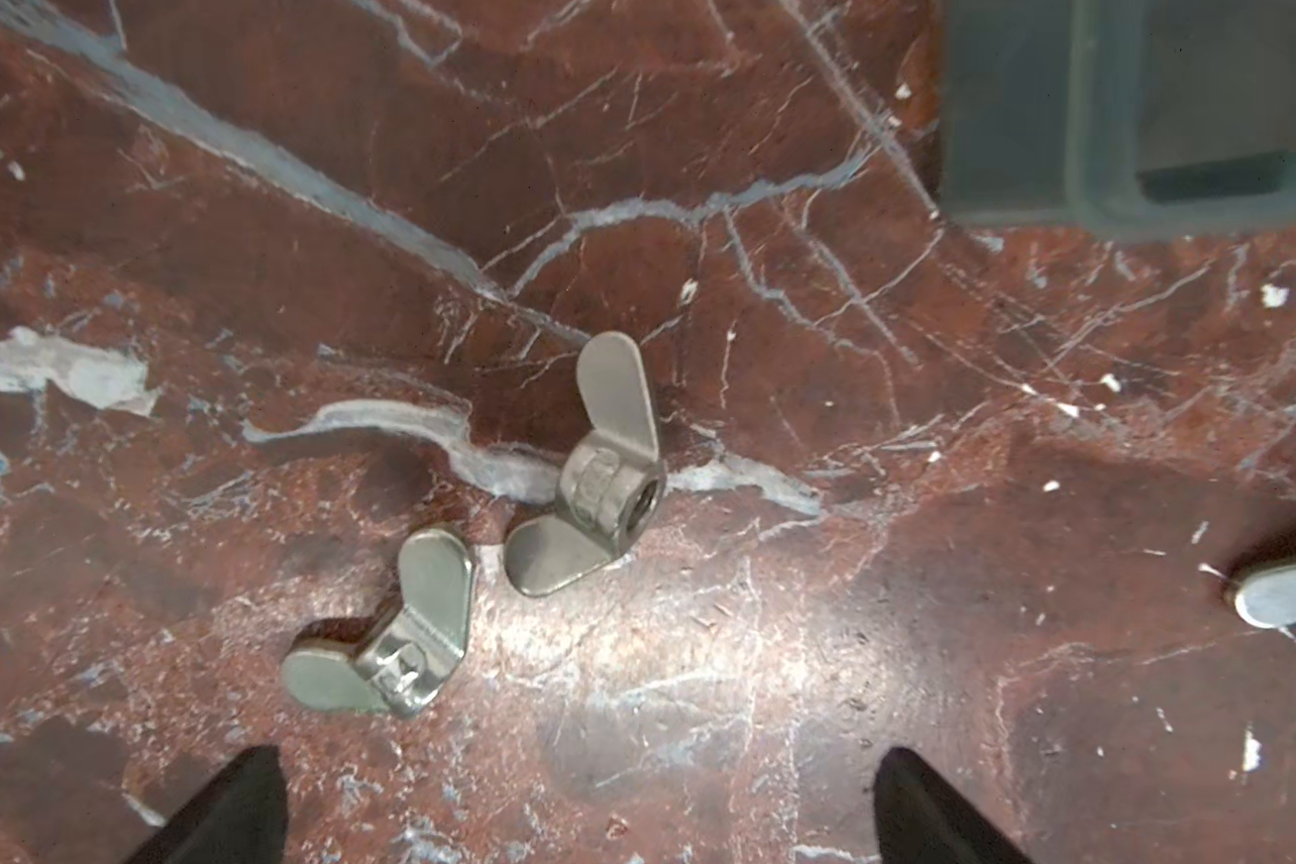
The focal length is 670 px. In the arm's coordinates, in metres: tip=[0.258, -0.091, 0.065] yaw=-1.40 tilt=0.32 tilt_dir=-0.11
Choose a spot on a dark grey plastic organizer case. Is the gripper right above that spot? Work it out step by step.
Dark grey plastic organizer case: pixel (1247, 2)
Going straight down, the gripper lands at: (556, 606)
Gap right in the image ≈ 0.146 m
Gap up in the image ≈ 0.123 m
Image right, in the arm's axes = (cos(yaw), sin(yaw)) = (cos(-1.40), sin(-1.40)) = (0.170, -0.985)
Image up, in the arm's axes = (-sin(yaw), cos(yaw)) = (0.985, 0.170)
Move = gap right × image right + gap up × image up = 0.146 × (0.170, -0.985) + 0.123 × (0.985, 0.170) = (0.146, -0.123) m
New position = tip + move = (0.258, -0.091) + (0.146, -0.123) = (0.404, -0.214) m
Length of the move = √(0.146² + (-0.123)²) = 0.191 m
Lined up (within 0.02 m)? 0.191 ≥ 0.02, so no
